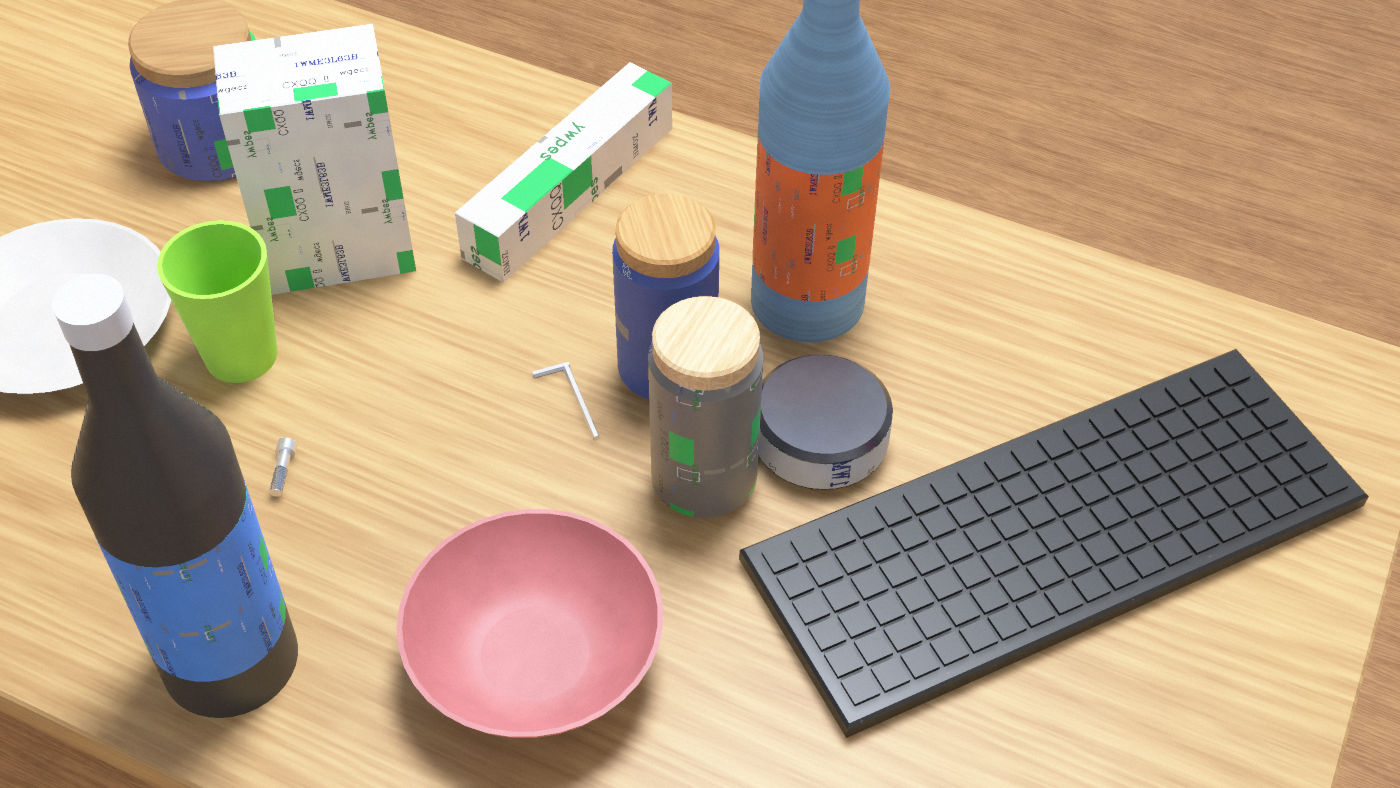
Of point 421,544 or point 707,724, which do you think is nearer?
point 707,724

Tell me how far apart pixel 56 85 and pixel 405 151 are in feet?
0.903

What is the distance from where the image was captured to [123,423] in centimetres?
78.8

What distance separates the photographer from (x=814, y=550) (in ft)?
3.311

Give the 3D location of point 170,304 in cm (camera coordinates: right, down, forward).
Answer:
(-35.1, -5.9, 115.0)

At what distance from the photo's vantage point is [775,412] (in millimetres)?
1051

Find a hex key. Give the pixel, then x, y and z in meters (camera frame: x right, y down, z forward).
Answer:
(575, 392), at (-0.079, -0.001, 1.099)

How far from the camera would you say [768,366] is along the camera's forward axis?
44.07 inches

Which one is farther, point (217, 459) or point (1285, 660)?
point (1285, 660)

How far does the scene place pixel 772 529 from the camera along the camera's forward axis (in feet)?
3.408

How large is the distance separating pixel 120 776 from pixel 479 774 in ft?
2.945

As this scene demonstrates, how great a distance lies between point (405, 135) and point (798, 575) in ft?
1.553

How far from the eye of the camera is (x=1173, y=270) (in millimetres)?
2134

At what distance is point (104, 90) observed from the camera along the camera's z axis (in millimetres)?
1284

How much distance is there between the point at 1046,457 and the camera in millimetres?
1057

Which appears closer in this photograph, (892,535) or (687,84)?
(892,535)

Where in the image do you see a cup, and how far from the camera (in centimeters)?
[232, 315], 105.1 centimeters

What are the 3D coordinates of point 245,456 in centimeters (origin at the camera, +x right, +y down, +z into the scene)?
(-28.1, 3.9, 107.1)

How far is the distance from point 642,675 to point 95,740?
30.3 cm
